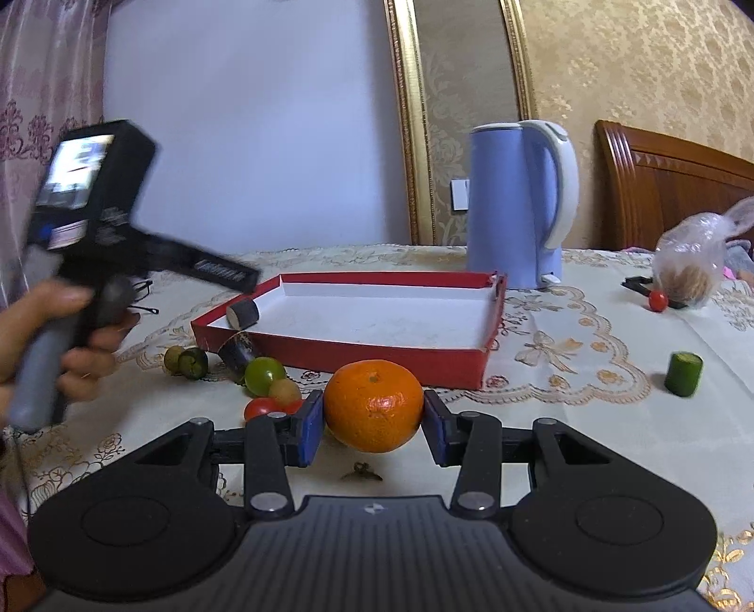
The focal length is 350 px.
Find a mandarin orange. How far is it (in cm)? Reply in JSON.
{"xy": [373, 405], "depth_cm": 12.1}
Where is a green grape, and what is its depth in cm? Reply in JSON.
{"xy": [264, 374], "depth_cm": 26.8}
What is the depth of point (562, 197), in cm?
36.3
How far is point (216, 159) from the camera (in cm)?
108.2
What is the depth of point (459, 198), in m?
0.969
